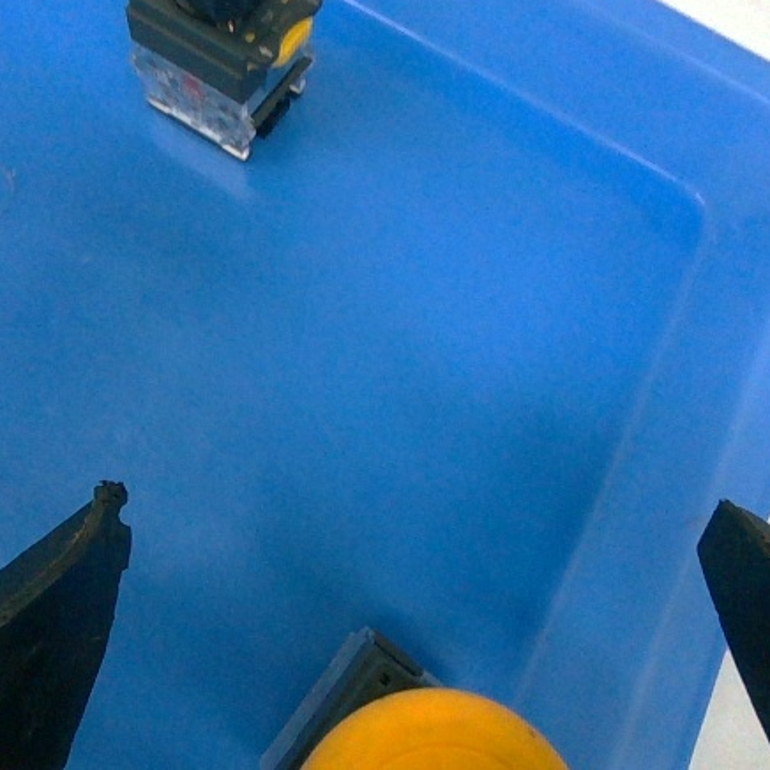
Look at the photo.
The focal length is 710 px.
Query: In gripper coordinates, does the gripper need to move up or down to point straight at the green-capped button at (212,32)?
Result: It's up in the gripper's frame.
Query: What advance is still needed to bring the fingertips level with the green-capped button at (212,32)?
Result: Looks like 9 cm.
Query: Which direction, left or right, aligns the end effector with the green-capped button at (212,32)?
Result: It's left for the green-capped button at (212,32).
